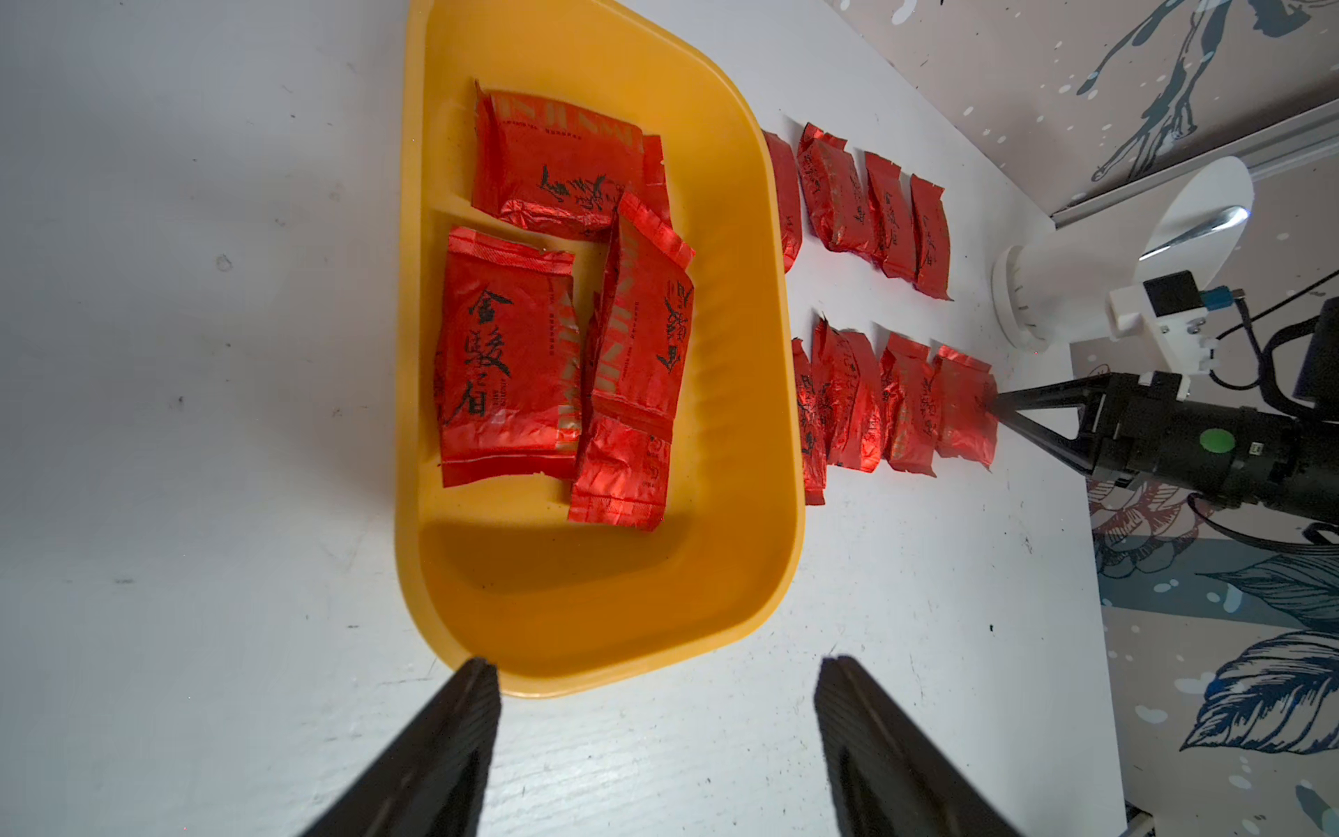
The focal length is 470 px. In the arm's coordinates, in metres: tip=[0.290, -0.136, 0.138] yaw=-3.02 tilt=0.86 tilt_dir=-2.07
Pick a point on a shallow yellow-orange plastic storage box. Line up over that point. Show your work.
Shallow yellow-orange plastic storage box: pixel (485, 542)
Where the gripper would land: (495, 591)
Gap right in the image ≈ -0.005 m
Gap up in the image ≈ 0.019 m
Image right, in the arm's axes = (cos(yaw), sin(yaw)) = (cos(-3.02), sin(-3.02)) = (-0.993, -0.121)
Image up, in the arm's axes = (-sin(yaw), cos(yaw)) = (0.121, -0.993)
Move = gap right × image right + gap up × image up = -0.005 × (-0.993, -0.121) + 0.019 × (0.121, -0.993) = (0.007, -0.018) m
Goal = tip + move = (0.290, -0.136) + (0.007, -0.018) = (0.297, -0.154) m
Distance to move = √(0.007² + (-0.018)²) = 0.019 m
Lined up before the move (within 0.02 m)? 0.019 < 0.02, so yes
